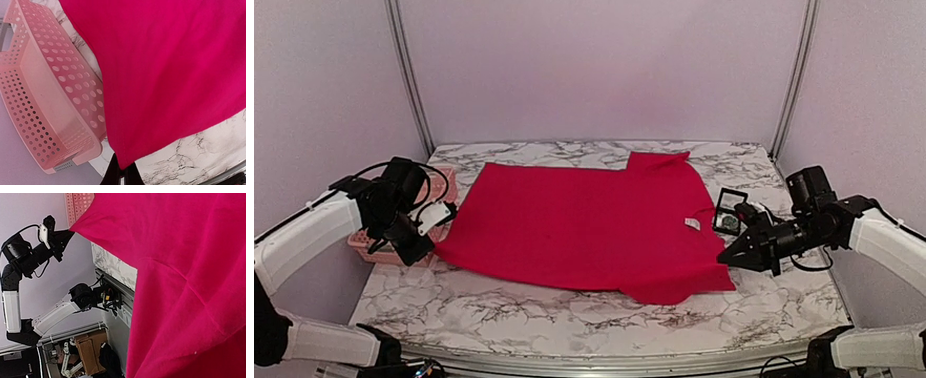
<question>Judging from the image, how far is point (212, 196) from point (79, 255) (mm)?</question>
<answer>roughly 736 mm</answer>
<question>Which one is deeper in the image, point (79, 255) or point (212, 196)?</question>
<answer>Farther: point (79, 255)</answer>
<question>I'd like the distance from the camera to point (108, 253). Report lengths in mm.</question>
<answer>Maybe 604 mm.</answer>
